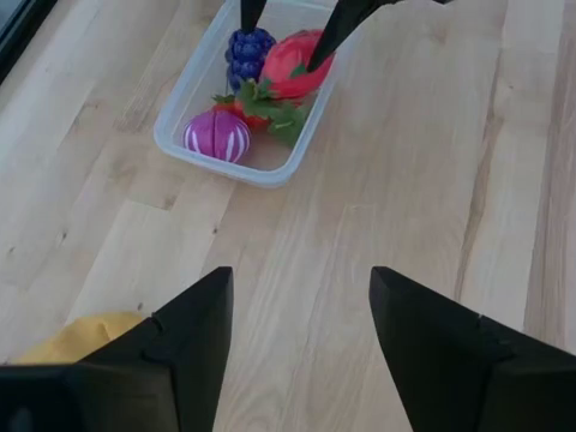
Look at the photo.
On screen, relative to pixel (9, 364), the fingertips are higher.
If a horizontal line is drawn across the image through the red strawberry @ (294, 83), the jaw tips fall below it.
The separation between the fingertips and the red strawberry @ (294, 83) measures 23.4cm.
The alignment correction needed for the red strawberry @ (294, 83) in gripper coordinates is 0.9cm right and 5.2cm up.
